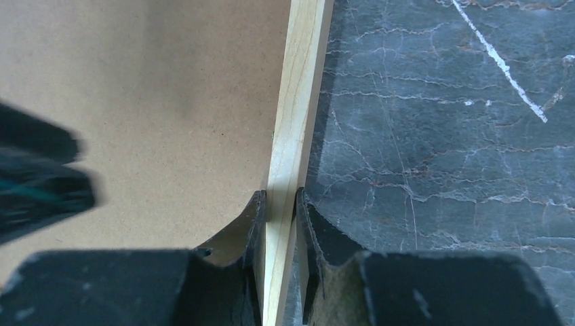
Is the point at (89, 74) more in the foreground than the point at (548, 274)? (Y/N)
N
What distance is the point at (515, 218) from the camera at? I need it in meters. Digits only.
0.123
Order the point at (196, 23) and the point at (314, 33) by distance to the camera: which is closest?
point at (314, 33)
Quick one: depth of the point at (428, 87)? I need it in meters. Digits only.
0.127
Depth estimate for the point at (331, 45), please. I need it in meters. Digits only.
0.139
